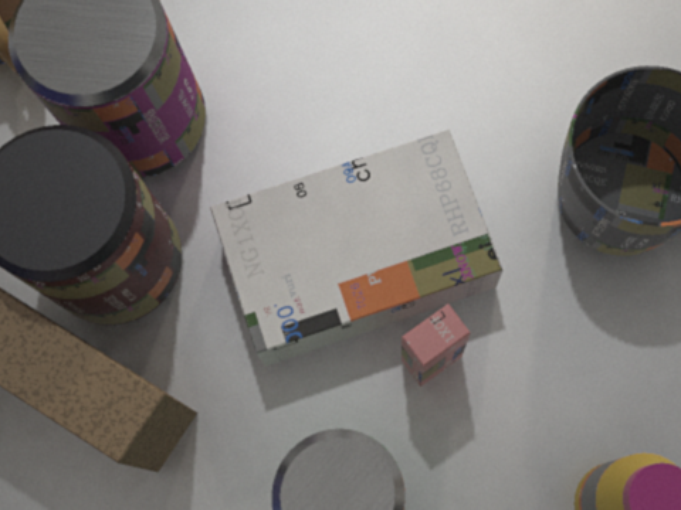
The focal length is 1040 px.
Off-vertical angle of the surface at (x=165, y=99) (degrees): 0
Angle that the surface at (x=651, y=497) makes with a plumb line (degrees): 90
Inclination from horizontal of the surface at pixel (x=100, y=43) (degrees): 0
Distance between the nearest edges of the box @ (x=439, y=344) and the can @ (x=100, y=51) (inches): 7
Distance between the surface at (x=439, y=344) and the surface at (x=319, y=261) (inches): 3
